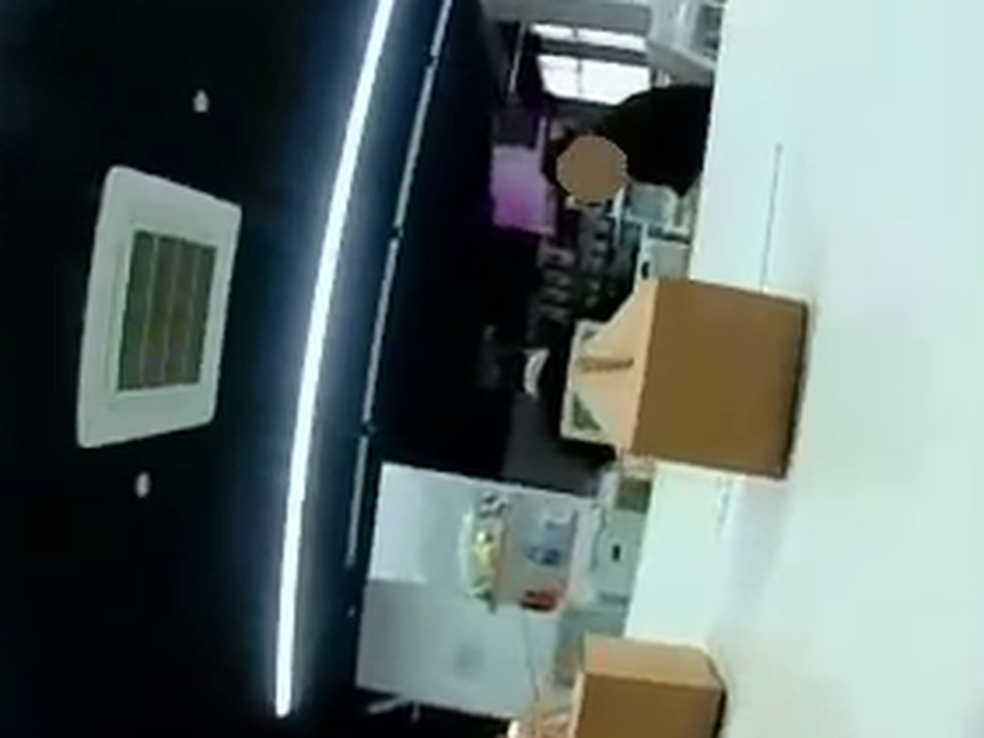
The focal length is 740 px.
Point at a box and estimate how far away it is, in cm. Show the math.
Position in the image: (688, 379)
Edges: (673, 459), (699, 280)
Apparent size = sqrt((699 - 673)**2 + (459 - 280)**2) = 181 px
Real size ~ 9.5 cm
Distance from the camera = focal length * real size / apparent size = 740 * 9.5 / 181 = 38.8 cm
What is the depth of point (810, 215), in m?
0.39
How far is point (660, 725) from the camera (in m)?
0.40
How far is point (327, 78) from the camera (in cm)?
335.4
